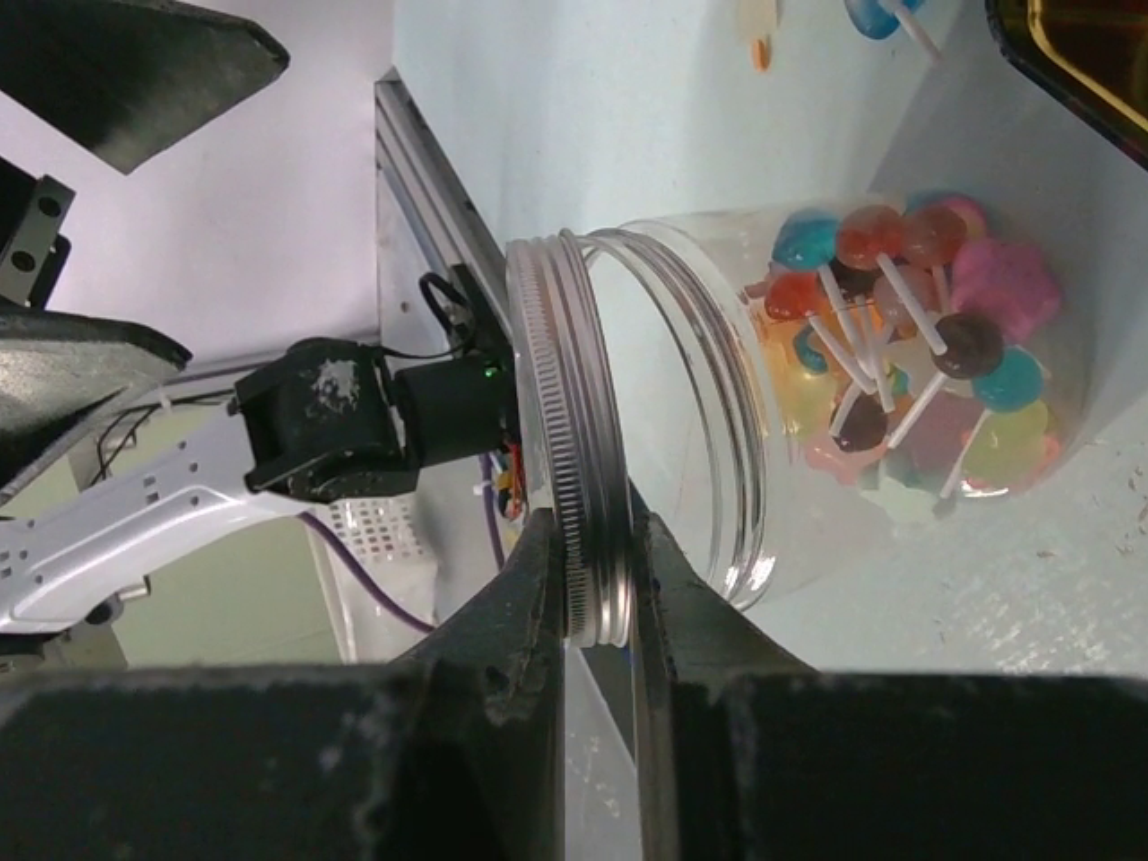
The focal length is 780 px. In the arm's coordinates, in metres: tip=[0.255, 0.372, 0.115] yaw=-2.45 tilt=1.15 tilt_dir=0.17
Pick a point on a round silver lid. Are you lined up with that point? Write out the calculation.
Round silver lid: pixel (569, 417)
Going straight down, the gripper lands at: (982, 420)
Offset right in the picture: about 0.014 m, ignoring height (the point only appears left of the landing spot because of the viewpoint)
Offset up in the picture: about 0.030 m
Picture right, in the arm's axes = (cos(yaw), sin(yaw)) = (cos(-2.45), sin(-2.45)) = (-0.770, -0.638)
Picture up, in the arm's axes = (-sin(yaw), cos(yaw)) = (0.638, -0.770)
Move = offset right * picture right + offset up * picture up = 0.014 * (-0.770, -0.638) + 0.030 * (0.638, -0.770) = (0.008, -0.032) m
New position = tip + move = (0.255, 0.372) + (0.008, -0.032) = (0.263, 0.340) m
Length of the move = sqrt(0.008^2 + (-0.032)^2) = 0.033 m
Lined up (within 0.02 m)? 0.033 >= 0.02, so no
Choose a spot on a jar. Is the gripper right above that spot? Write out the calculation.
Jar: pixel (808, 359)
Going straight down, the gripper lands at: (982, 420)
Offset right in the picture: about 0.009 m, ignoring height (the point only appears left of the landing spot because of the viewpoint)
Offset up in the picture: about 0.029 m
Picture right, in the arm's axes = (cos(yaw), sin(yaw)) = (cos(-2.45), sin(-2.45)) = (-0.770, -0.638)
Picture up, in the arm's axes = (-sin(yaw), cos(yaw)) = (0.638, -0.770)
Move = offset right * picture right + offset up * picture up = 0.009 * (-0.770, -0.638) + 0.029 * (0.638, -0.770) = (0.012, -0.028) m
New position = tip + move = (0.255, 0.372) + (0.012, -0.028) = (0.267, 0.344) m
Length of the move = sqrt(0.012^2 + (-0.028)^2) = 0.030 m
Lined up (within 0.02 m)? 0.030 >= 0.02, so no
